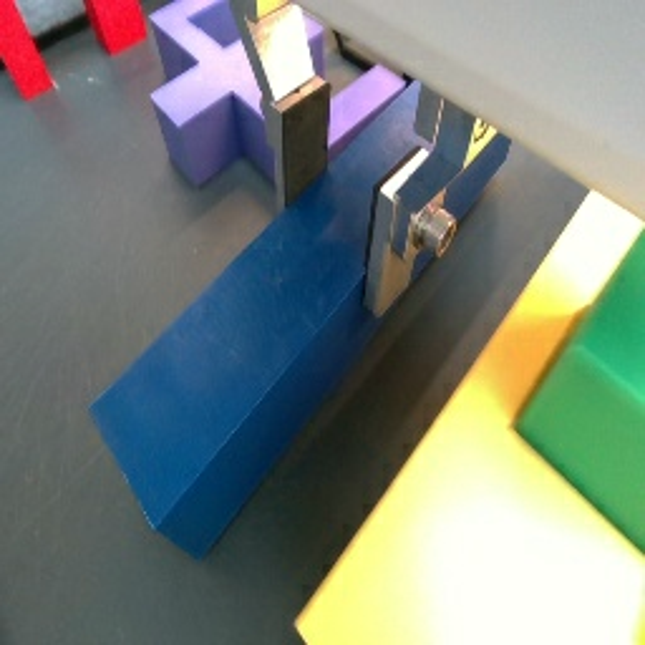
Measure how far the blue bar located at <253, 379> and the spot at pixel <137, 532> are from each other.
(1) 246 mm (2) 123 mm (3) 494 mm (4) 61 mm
(4)
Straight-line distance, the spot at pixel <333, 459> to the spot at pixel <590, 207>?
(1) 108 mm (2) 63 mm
(1)
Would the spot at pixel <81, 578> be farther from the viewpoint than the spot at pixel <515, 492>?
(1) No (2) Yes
(2)
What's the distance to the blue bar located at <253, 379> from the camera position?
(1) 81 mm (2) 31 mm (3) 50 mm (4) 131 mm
(4)
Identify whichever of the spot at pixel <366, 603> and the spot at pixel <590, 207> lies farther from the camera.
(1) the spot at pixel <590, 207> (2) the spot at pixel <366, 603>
(1)
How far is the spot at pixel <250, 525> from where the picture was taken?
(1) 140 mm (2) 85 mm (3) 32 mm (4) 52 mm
(1)
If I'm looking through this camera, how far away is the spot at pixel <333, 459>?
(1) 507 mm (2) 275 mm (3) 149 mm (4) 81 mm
(3)
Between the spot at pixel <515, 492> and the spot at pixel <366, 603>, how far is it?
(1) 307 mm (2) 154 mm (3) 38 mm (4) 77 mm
(3)
